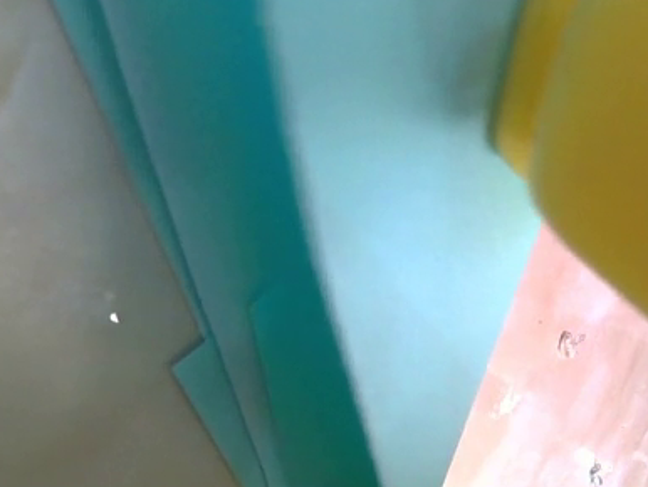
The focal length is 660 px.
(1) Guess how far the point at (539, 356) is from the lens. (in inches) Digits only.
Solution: 4.4
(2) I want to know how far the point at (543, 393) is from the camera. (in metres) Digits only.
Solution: 0.118
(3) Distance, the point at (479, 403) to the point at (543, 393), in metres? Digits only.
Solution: 0.023
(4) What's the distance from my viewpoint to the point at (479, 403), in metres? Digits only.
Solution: 0.101
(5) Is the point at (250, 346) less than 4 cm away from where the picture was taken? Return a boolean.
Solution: false
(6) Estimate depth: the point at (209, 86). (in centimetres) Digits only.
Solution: 5.2
